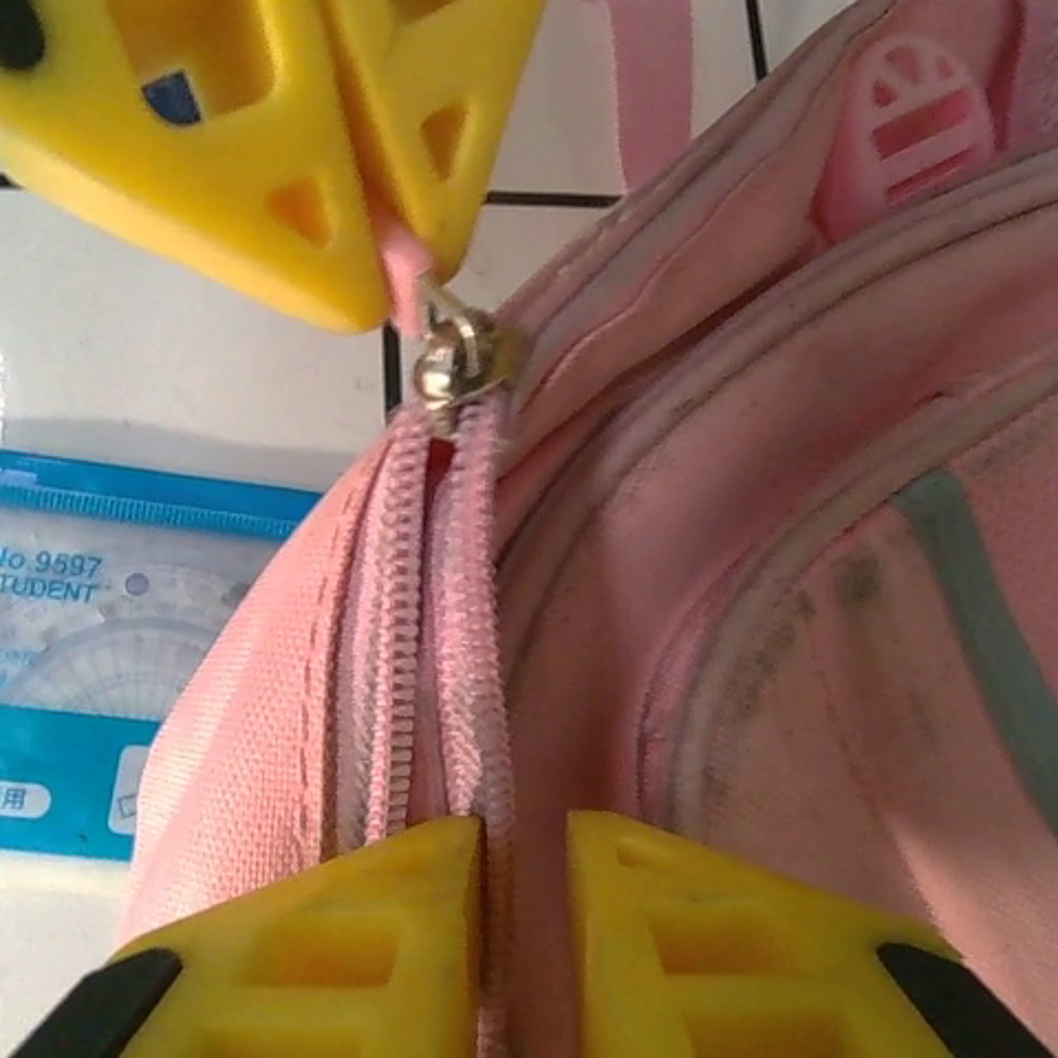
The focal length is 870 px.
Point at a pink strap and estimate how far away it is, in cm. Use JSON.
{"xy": [651, 31], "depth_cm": 22.6}
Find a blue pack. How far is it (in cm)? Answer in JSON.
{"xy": [9, 611], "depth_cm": 16.8}
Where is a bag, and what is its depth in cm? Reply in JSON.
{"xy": [803, 567], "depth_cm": 10.7}
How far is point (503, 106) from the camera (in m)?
0.078
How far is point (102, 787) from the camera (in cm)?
16.5
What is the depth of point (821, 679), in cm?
10.6
